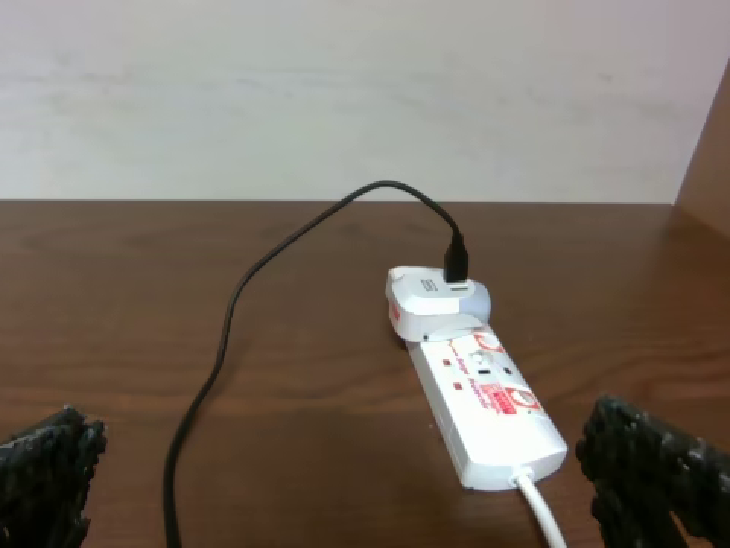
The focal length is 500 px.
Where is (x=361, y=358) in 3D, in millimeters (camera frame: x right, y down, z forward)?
(-4, 64, 376)

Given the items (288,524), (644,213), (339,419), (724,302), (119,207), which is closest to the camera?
(288,524)

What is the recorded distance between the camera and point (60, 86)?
509 mm

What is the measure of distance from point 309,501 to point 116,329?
21.3 centimetres

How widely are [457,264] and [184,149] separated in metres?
0.38

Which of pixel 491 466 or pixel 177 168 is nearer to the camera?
pixel 491 466

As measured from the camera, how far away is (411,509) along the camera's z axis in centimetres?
27.2

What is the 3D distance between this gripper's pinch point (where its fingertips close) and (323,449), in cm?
21.8

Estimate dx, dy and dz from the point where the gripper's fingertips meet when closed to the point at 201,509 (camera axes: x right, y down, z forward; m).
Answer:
(-0.079, 0.092, 0.163)

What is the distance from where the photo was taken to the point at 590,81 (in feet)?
2.00

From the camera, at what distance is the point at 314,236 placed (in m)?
0.54

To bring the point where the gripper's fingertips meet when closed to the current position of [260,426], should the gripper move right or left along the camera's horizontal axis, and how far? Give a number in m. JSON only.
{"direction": "left", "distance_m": 0.058}

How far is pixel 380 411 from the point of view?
0.33m

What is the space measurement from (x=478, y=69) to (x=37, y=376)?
0.54 m

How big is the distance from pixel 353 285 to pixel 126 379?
0.21m

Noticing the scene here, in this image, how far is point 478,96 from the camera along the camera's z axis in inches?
23.49

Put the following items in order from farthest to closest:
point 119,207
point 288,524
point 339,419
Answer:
point 119,207 → point 339,419 → point 288,524

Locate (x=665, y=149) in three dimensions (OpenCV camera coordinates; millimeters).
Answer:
(392, -163, 676)

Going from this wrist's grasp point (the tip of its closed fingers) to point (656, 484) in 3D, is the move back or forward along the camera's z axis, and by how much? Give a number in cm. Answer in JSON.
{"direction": "back", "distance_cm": 2.0}

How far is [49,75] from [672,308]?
67.4cm

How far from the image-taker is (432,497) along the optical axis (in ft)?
0.92

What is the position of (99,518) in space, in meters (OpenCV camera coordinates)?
(-0.139, 0.128, 0.246)

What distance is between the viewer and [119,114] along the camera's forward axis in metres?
0.53

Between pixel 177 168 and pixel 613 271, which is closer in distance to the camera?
pixel 613 271

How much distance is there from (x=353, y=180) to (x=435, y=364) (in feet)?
1.12

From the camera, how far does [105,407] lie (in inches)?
12.13

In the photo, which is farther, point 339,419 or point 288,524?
point 339,419
